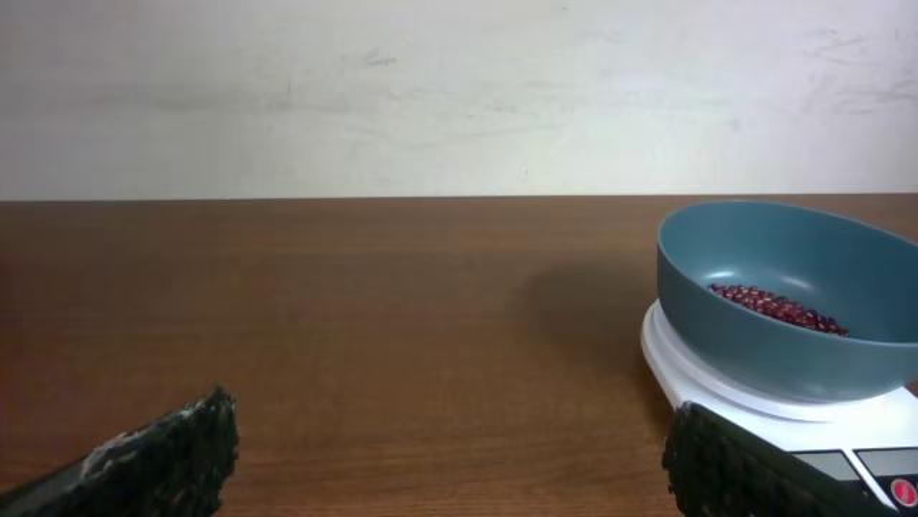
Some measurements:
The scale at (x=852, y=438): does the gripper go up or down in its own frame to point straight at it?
Down.
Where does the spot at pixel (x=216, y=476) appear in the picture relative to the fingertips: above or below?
Below.
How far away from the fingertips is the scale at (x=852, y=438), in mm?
~299 millimetres.
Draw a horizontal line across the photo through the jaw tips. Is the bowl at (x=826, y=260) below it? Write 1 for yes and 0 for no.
0.
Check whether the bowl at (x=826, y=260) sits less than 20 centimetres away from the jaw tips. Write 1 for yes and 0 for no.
0
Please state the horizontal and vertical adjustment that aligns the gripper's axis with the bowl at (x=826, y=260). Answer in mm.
271 millimetres right, 78 millimetres down.
